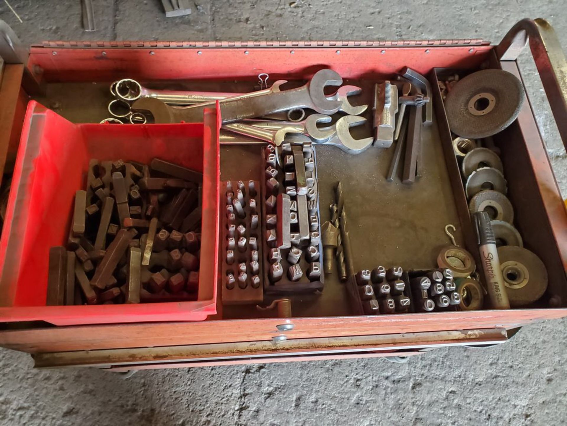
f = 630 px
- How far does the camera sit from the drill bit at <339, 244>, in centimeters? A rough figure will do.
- Looks like 93 centimeters.
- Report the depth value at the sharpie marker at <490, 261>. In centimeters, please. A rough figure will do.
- Maybe 90 centimeters.
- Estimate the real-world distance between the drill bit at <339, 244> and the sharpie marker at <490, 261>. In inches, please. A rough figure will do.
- It's about 8 inches.
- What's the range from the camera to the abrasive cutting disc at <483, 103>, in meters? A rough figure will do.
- About 0.99 meters from the camera.
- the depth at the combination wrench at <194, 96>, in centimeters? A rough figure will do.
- It's roughly 98 centimeters from the lens.
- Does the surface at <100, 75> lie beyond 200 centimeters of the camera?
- nope
